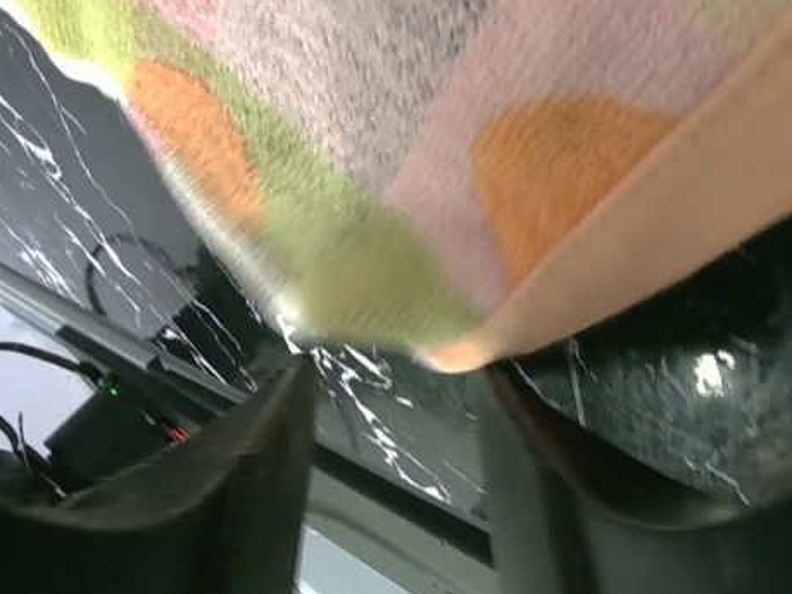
how far left-right is the cloth at 459,101 relative to the hand
10 mm to the right.

What is the distance between the camera and the cloth at 459,101?
1) 94 mm
2) 150 mm
3) 381 mm
4) 239 mm
1

